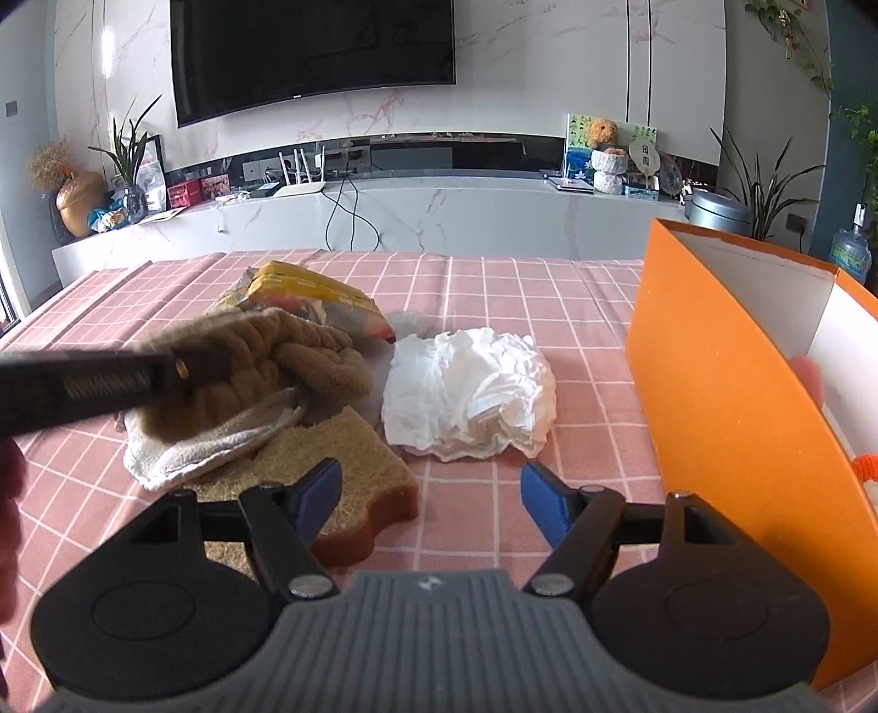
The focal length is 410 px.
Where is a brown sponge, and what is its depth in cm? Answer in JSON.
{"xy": [379, 488], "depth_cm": 18.7}
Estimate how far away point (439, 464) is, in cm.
23.3
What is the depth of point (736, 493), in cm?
13.0
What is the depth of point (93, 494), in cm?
20.4
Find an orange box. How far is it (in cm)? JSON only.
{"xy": [724, 307], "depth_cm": 15.5}
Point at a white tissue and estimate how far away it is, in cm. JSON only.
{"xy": [471, 392], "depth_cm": 24.2}
